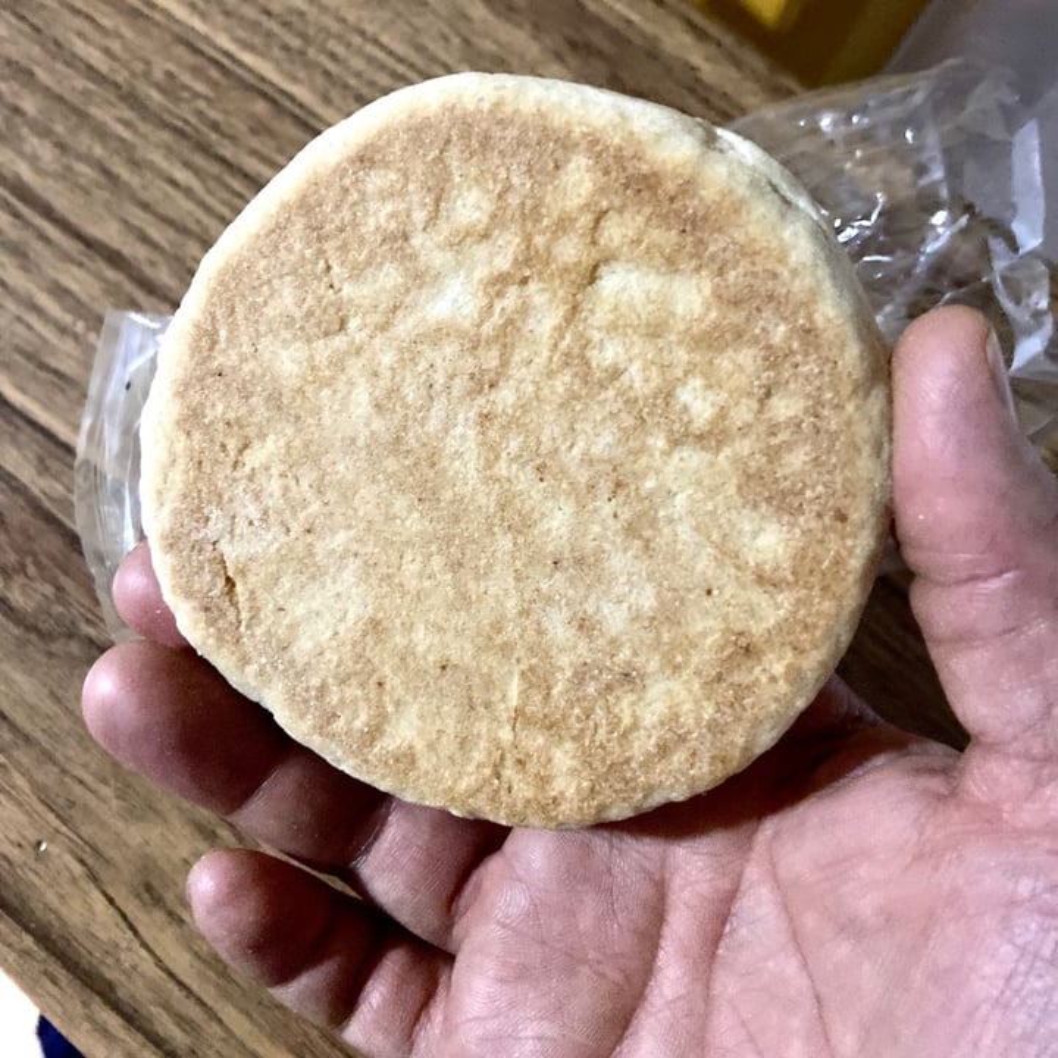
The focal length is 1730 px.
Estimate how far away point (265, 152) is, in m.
0.285
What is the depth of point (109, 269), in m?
0.287
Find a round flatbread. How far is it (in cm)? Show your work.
Position in the image: (525, 450)
Endpoints: (184, 303), (860, 597)
Apparent size = sqrt((860 - 184)^2 + (597 - 303)^2) = 737 px
Real size ≈ 9.7 cm
Depth = focal length * real size / apparent size = 1730 * 9.7 / 737 = 22.8 cm
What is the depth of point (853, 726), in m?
0.262
